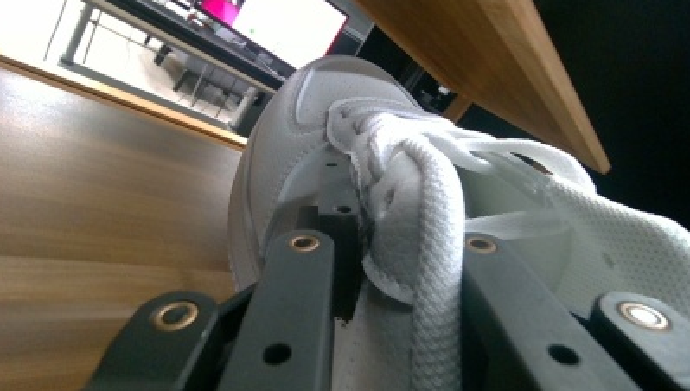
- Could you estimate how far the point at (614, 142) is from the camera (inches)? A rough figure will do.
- 44 in
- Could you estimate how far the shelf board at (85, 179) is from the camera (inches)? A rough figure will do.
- 8 in
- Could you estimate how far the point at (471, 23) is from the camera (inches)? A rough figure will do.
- 9 in
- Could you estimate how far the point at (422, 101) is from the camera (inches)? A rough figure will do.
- 59 in
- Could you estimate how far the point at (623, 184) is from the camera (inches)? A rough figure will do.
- 42 in
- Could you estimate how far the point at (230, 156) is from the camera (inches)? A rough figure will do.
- 13 in
